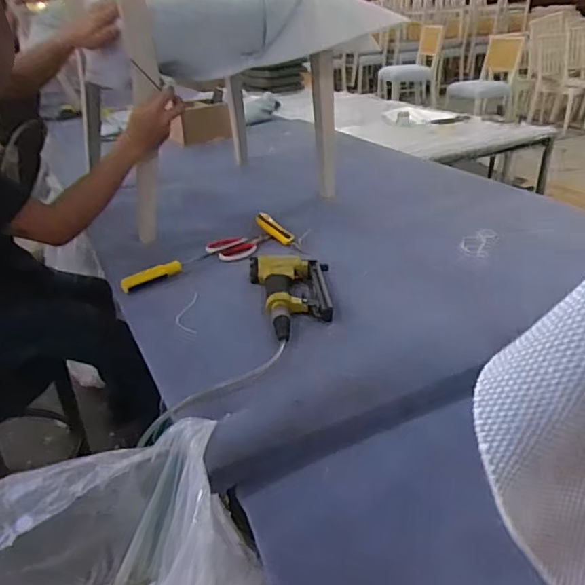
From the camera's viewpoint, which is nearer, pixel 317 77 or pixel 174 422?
pixel 174 422

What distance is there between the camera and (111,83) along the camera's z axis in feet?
3.842

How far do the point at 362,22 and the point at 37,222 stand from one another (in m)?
0.865

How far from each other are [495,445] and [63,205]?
40.22 inches

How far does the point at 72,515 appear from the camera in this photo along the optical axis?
2.677ft

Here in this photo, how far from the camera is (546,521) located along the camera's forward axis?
0.593ft

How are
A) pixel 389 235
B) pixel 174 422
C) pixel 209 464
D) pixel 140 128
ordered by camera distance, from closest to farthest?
pixel 209 464, pixel 174 422, pixel 140 128, pixel 389 235

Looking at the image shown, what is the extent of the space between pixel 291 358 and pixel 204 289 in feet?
0.944

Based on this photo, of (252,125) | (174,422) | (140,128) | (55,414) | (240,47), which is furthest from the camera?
(252,125)

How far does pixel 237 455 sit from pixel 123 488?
276 mm

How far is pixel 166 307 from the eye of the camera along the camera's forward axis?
0.901m

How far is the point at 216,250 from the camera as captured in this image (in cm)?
108.3

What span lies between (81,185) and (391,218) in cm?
73.6

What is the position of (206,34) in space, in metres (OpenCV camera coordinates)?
(-0.183, -0.548, 1.114)

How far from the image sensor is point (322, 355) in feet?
2.476

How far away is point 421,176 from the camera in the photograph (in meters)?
1.539

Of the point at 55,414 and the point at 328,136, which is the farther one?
the point at 55,414

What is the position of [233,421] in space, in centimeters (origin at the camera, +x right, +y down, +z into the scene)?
(-7.5, 16.2, 65.7)

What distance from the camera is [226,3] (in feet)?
3.631

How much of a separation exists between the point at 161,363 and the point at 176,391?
0.050 metres

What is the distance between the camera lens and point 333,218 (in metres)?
1.321

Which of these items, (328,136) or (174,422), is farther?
(328,136)

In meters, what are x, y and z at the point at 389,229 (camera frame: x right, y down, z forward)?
(0.238, -0.155, 1.291)
